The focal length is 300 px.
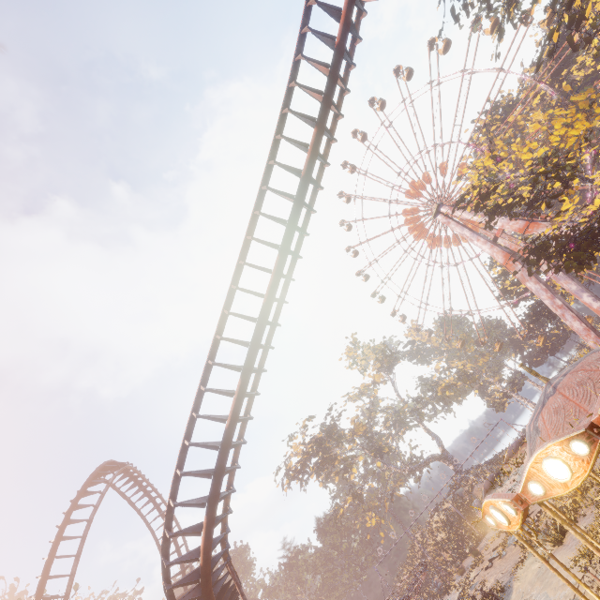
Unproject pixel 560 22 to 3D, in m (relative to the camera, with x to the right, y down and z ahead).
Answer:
(16.61, -17.69, 19.16)

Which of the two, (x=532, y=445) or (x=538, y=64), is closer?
(x=532, y=445)

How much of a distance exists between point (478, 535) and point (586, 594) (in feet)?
100

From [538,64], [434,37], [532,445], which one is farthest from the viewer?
[434,37]

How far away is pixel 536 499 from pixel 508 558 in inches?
1107

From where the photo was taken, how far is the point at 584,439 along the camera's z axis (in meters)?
4.91

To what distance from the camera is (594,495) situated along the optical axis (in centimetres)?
1783

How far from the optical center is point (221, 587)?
37.3 ft

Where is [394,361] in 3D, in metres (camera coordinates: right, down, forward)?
(18.83, 12.27, 59.97)

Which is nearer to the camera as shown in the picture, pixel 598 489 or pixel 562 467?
pixel 562 467

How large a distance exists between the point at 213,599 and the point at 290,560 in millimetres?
83598

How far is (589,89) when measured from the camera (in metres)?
19.8

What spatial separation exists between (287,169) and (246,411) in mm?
9044

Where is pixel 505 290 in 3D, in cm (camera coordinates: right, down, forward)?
(3370, -161, 4912)

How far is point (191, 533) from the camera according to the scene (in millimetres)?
9844

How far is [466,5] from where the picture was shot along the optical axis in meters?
24.6

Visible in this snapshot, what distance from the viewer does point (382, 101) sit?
1857 inches

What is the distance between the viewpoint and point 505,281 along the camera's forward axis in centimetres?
4856

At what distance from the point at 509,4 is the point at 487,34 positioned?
529 inches

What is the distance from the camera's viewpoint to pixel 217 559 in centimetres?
1076

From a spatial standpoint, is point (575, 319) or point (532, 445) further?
point (575, 319)

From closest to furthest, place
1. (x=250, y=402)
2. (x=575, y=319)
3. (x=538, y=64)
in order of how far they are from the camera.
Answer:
(x=250, y=402) → (x=538, y=64) → (x=575, y=319)

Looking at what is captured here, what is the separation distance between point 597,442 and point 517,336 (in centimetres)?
7616
